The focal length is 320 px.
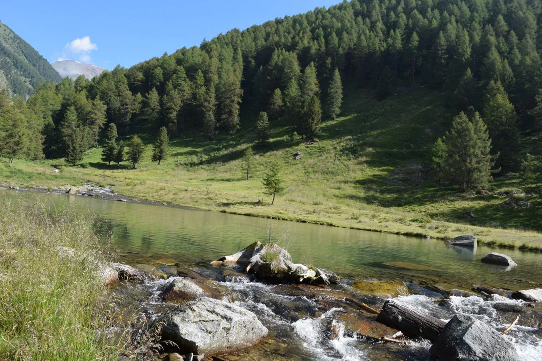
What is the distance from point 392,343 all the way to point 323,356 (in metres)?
2.26

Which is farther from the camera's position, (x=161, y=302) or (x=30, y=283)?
(x=161, y=302)

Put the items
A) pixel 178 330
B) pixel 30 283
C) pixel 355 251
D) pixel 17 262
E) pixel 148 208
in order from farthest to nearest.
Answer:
pixel 148 208
pixel 355 251
pixel 178 330
pixel 17 262
pixel 30 283

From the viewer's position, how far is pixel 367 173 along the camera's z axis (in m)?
71.6

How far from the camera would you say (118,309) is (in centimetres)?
493

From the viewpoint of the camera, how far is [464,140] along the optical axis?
2408 inches

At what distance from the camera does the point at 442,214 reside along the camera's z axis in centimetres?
5100

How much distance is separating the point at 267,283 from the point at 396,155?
72063 mm

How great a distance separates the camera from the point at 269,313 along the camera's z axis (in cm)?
964

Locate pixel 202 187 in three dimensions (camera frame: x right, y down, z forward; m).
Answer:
(-14.01, 1.39, 65.00)

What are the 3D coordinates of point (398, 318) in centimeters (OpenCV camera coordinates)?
(370, 402, 918)

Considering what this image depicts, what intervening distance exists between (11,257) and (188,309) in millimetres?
3593

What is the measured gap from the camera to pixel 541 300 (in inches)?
528

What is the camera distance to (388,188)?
211 ft

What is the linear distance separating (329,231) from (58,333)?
3229cm

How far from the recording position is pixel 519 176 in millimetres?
59312

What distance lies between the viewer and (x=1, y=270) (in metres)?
4.80

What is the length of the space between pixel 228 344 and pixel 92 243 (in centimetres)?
455

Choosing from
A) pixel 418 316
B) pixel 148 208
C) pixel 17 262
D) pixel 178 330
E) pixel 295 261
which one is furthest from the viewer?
pixel 148 208

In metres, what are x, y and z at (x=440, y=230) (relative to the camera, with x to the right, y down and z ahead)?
(21.54, 6.30, 40.06)

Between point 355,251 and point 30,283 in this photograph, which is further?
point 355,251

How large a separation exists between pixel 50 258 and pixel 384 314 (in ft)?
28.6
